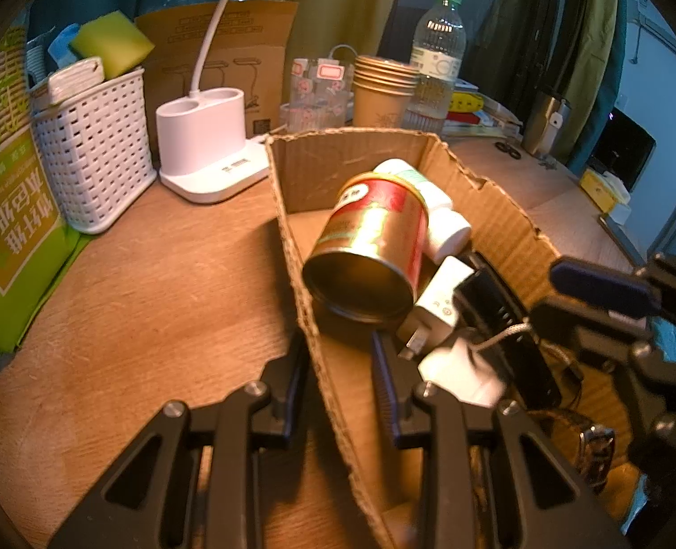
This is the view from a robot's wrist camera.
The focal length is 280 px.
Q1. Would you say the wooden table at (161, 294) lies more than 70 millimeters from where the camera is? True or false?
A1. True

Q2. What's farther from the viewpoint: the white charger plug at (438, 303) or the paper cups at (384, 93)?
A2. The paper cups

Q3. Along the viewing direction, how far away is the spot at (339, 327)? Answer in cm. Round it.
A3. 15 centimeters

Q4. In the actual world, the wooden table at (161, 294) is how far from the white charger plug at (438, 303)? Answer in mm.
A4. 155 millimeters

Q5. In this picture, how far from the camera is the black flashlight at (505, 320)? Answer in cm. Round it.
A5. 11 centimeters

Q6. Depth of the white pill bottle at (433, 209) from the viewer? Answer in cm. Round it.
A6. 15 centimeters

